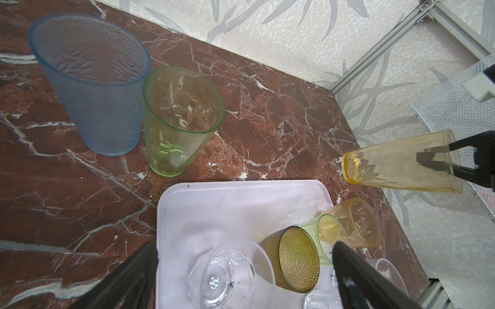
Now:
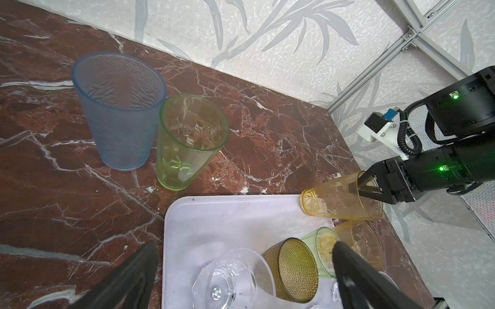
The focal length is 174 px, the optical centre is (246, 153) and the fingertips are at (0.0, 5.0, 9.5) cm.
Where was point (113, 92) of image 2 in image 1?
[90, 66]
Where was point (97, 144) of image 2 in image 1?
[76, 126]
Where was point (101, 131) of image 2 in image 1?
[77, 111]
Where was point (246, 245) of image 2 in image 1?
[245, 234]
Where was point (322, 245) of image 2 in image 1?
[323, 231]
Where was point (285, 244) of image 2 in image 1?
[286, 232]
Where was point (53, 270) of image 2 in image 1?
[35, 263]
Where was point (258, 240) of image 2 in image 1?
[257, 226]
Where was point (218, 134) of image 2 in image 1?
[213, 115]
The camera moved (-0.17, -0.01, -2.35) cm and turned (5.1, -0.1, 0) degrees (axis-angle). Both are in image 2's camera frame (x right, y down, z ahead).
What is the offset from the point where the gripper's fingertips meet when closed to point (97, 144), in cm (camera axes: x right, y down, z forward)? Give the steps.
Match in image 1: (76, 126)
Lens distortion: small
With the camera's turn undone = (76, 126) rotated by (-5.1, 0.1, 0) degrees = (78, 142)
Parallax in x = 78 - 97 = -19 px
Pixels from centre = 78 - 246 = -168 px
Depth = (focal length * move right - pixels from centre * move ahead) / parallax = (174 * (-0.17) - (-168) * (-2.35)) / (-19) = (-29.58 - 394.8) / (-19) = -424.38 / (-19) = 22.3 cm
Right of the camera = (x - centre x) * depth / focal length = (97 - 246) * 22.3 / 174 = -19.1 cm
Down from the camera = (y - centre y) * depth / focal length = (144 - 153) * 22.3 / 174 = -1.2 cm
Offset = (right, down, depth) - fingertips = (-19.1, -1.2, 22.3) - (0.0, 5.0, 9.5) = (-19.1, -6.2, 12.8) cm
Is that point where the fingertips would close? no
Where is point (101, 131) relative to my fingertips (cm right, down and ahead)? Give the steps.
Match in image 1: (77, 111)
Lens distortion: small, but non-square pixels can throw off triangulation
Depth by eye ~ 19.3 cm
Right of the camera = (x - centre x) * depth / focal length = (101 - 246) * 19.3 / 174 = -16.1 cm
Down from the camera = (y - centre y) * depth / focal length = (131 - 153) * 19.3 / 174 = -2.4 cm
Offset = (right, down, depth) - fingertips = (-16.1, -2.4, 19.3) - (0.0, 5.0, 9.5) = (-16.1, -7.4, 9.8) cm
Is that point where the fingertips would close? no
